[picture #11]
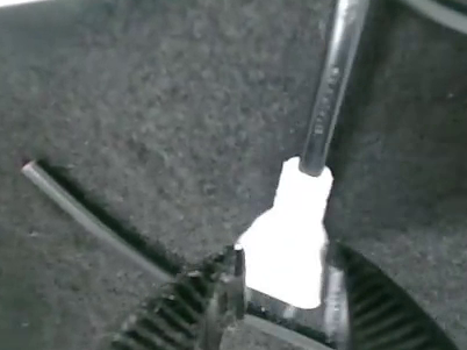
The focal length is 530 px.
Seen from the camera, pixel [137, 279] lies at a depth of 0.149 metres.
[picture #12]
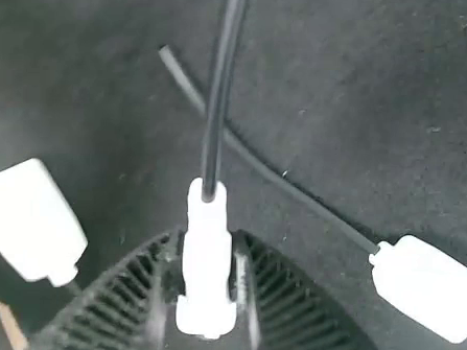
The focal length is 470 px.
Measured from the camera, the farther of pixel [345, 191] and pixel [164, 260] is pixel [345, 191].
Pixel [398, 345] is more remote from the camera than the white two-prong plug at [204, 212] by 0.125 metres.
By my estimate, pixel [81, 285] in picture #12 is 0.242 metres from the camera.
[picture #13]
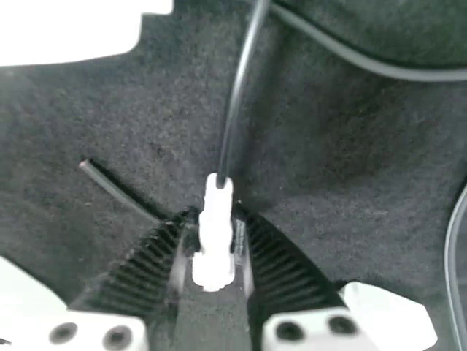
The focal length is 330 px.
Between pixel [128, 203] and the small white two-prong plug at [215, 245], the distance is 0.038 metres.
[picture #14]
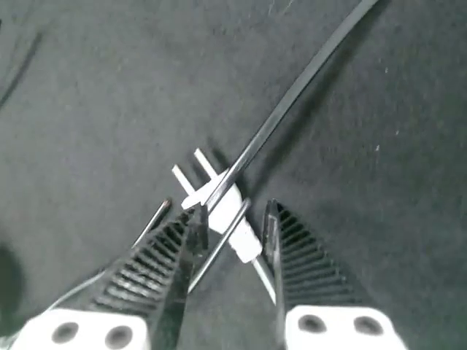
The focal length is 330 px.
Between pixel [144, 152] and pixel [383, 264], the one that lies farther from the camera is pixel [144, 152].
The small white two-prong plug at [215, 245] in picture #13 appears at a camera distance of 0.119 metres.
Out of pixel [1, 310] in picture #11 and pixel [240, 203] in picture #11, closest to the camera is pixel [240, 203] in picture #11.
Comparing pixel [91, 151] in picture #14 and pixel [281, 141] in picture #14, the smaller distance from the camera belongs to pixel [281, 141] in picture #14.
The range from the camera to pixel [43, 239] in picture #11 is 0.143 metres.
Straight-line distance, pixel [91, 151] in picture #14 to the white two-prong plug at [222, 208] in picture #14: 0.077 metres.
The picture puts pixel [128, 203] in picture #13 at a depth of 0.129 metres.
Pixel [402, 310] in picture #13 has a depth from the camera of 0.169 metres.
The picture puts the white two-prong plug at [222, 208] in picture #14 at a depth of 0.147 metres.
